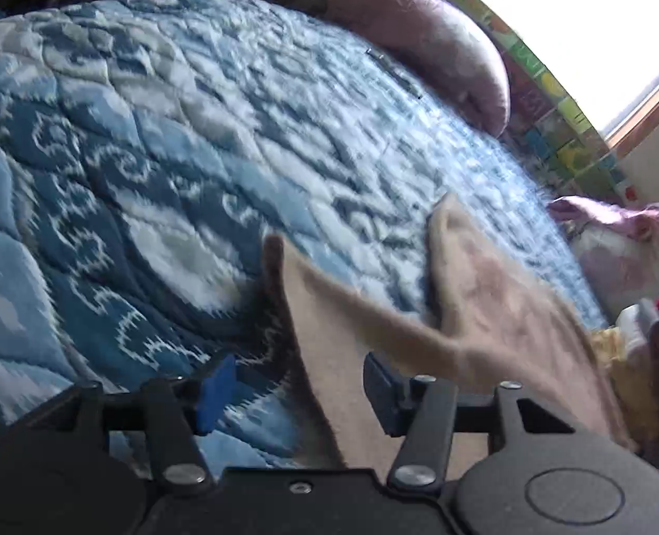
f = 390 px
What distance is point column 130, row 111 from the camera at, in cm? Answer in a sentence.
The distance from the camera to point column 130, row 111 is 22.5 centimetres.
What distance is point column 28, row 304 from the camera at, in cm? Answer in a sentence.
The distance from the camera to point column 28, row 304 is 12.0 centimetres.
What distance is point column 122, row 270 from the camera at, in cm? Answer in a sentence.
The distance from the camera to point column 122, row 270 is 15.3 centimetres.
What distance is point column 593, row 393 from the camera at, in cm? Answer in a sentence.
The distance from the camera to point column 593, row 393 is 31.6 centimetres.
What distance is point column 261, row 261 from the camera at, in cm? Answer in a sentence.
The distance from the camera to point column 261, row 261 is 19.7 centimetres.
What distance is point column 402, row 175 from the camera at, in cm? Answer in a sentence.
The distance from the camera to point column 402, row 175 is 37.6 centimetres.
